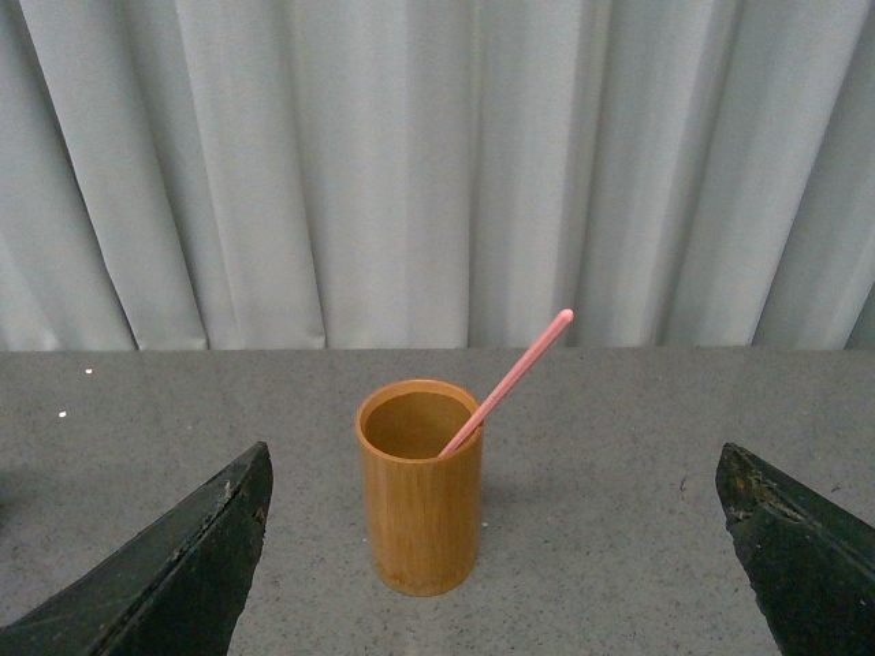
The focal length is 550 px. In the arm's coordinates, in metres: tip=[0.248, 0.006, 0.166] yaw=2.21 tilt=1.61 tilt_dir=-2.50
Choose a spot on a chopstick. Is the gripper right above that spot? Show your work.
Chopstick: at (506, 386)
Spot straight below the gripper: below the image
Offset right in the image ~ 0.027 m
Offset up in the image ~ 0.186 m
Image right, in the arm's axes = (cos(yaw), sin(yaw)) = (cos(2.21), sin(2.21)) = (-0.597, 0.803)
Image up, in the arm's axes = (-sin(yaw), cos(yaw)) = (-0.803, -0.597)
Move = offset right * image right + offset up * image up = 0.027 * (-0.597, 0.803) + 0.186 * (-0.803, -0.597) = (-0.165, -0.089) m
Target = tip + move = (0.248, 0.006) + (-0.165, -0.089) = (0.083, -0.083) m
Distance to move = sqrt((-0.165)**2 + (-0.089)**2) = 0.187 m
Lined up (within 0.02 m)? 0.187 >= 0.02, so no
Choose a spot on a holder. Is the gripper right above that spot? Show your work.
Holder: at (420, 520)
Spot straight below the gripper: below the image
Offset right in the image ~ -0.026 m
Offset up in the image ~ 0.165 m
Image right, in the arm's axes = (cos(yaw), sin(yaw)) = (cos(2.21), sin(2.21)) = (-0.597, 0.803)
Image up, in the arm's axes = (-sin(yaw), cos(yaw)) = (-0.803, -0.597)
Move = offset right * image right + offset up * image up = -0.026 * (-0.597, 0.803) + 0.165 * (-0.803, -0.597) = (-0.117, -0.119) m
Target = tip + move = (0.248, 0.006) + (-0.117, -0.119) = (0.131, -0.113) m
Distance to move = sqrt((-0.117)**2 + (-0.119)**2) = 0.167 m
Lined up (within 0.02 m)? 0.167 >= 0.02, so no
